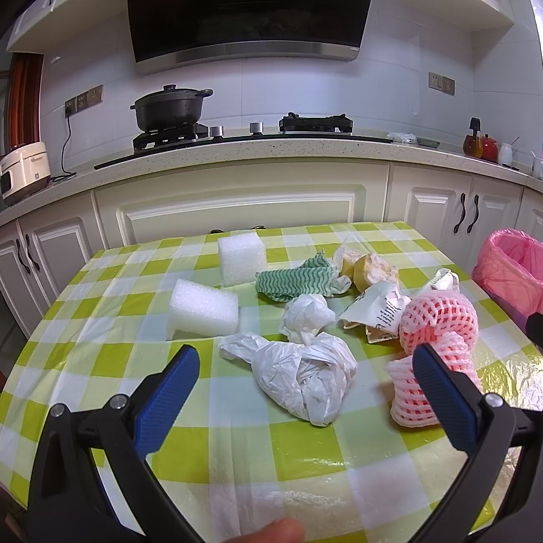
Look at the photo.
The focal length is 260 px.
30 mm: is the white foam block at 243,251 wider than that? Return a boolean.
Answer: true
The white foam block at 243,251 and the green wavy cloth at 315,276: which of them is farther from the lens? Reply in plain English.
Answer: That's the white foam block.
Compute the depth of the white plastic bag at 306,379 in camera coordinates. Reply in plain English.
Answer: It's roughly 201 mm from the lens.
